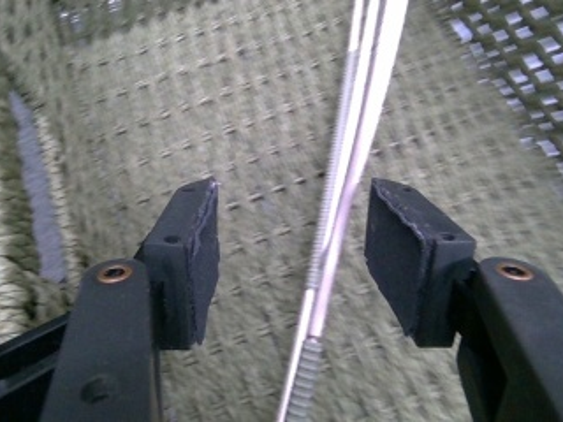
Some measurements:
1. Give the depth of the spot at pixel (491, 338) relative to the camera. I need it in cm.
6.6 cm.
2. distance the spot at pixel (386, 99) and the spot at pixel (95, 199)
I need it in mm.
179 mm.
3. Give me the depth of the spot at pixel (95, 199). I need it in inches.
7.4 in.
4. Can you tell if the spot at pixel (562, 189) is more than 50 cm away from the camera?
No.
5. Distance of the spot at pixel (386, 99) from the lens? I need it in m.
0.241 m.
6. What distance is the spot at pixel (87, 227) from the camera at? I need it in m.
0.158 m.
